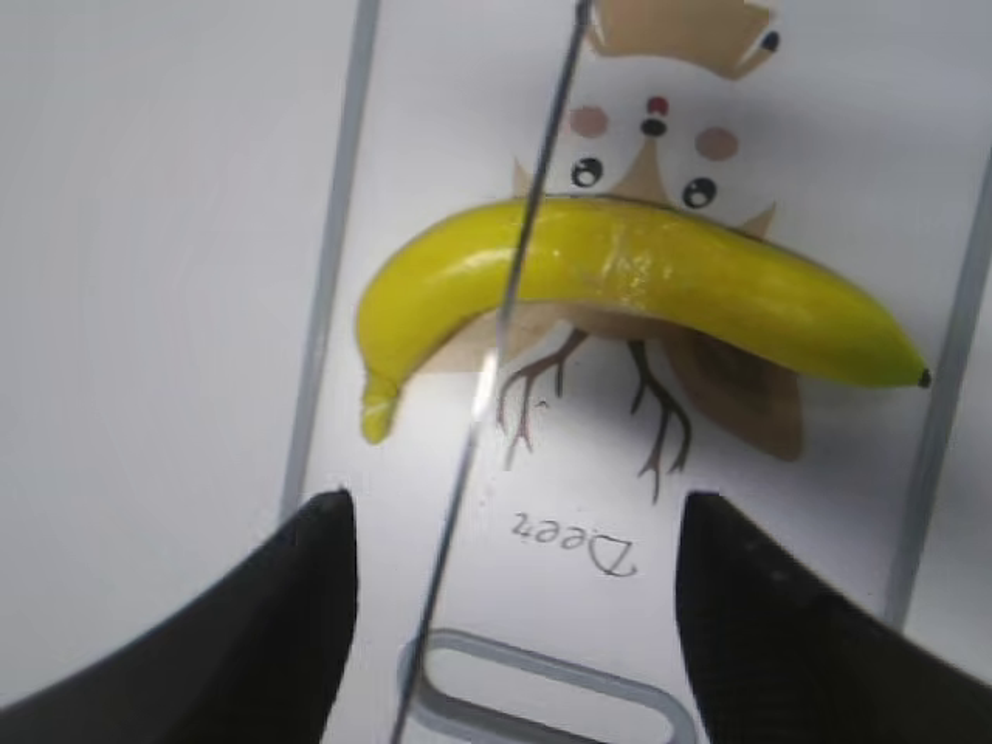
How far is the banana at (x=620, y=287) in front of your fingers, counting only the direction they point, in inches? 4.9
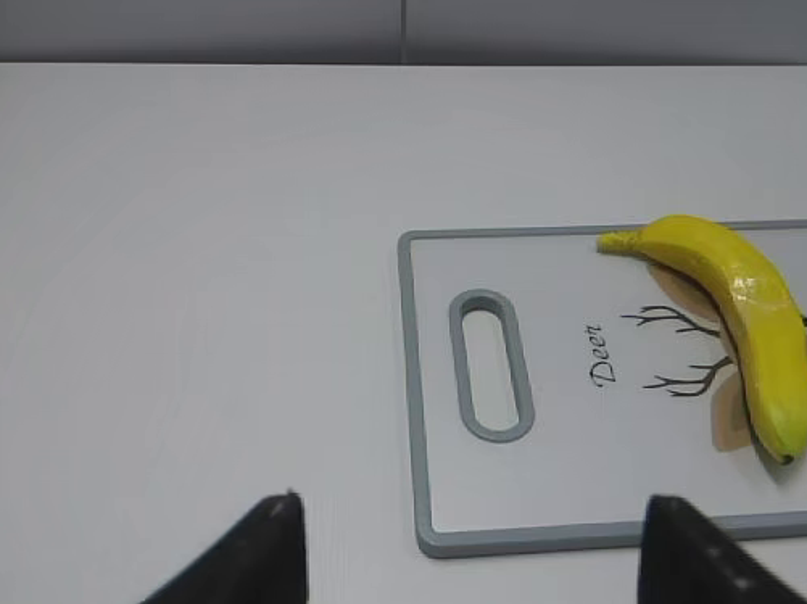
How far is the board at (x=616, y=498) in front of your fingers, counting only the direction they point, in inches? 9.5
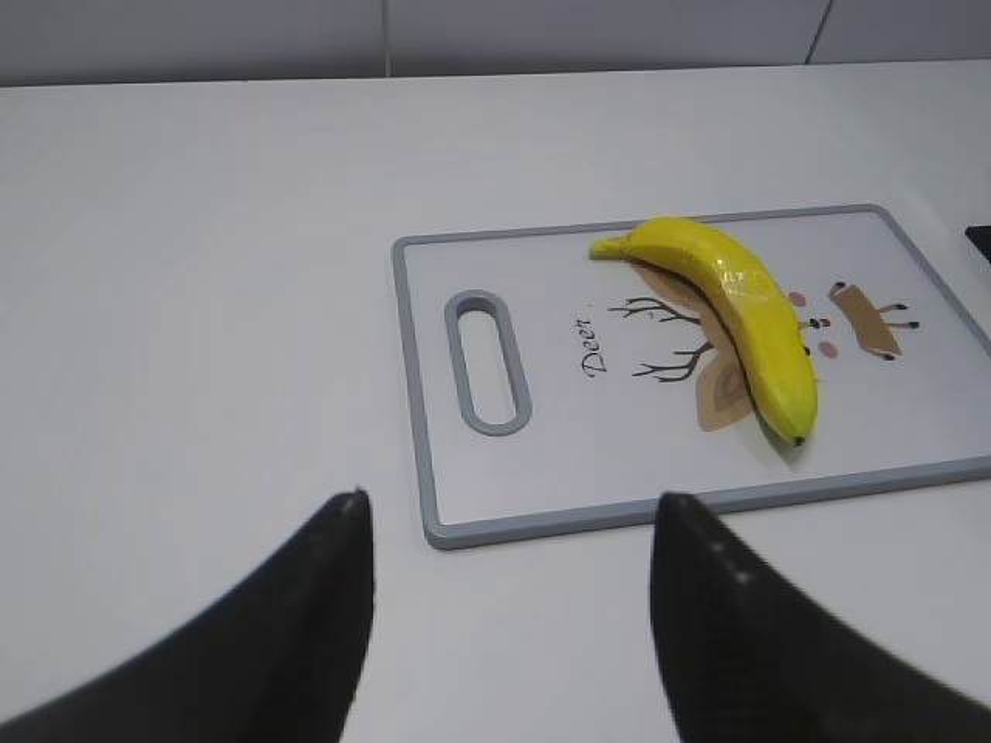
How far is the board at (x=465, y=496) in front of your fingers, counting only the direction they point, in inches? 9.4
